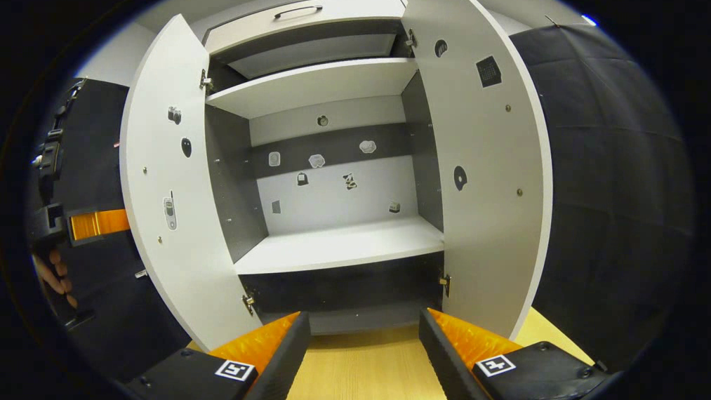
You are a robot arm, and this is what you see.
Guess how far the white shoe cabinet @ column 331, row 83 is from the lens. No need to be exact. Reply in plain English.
The estimated depth of the white shoe cabinet @ column 331, row 83 from the camera is 496 mm.
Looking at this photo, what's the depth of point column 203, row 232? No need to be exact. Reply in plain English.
From the lens, point column 203, row 232 is about 355 mm away.
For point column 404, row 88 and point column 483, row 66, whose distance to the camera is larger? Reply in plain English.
When point column 404, row 88 and point column 483, row 66 are compared by camera distance, the farther is point column 404, row 88.
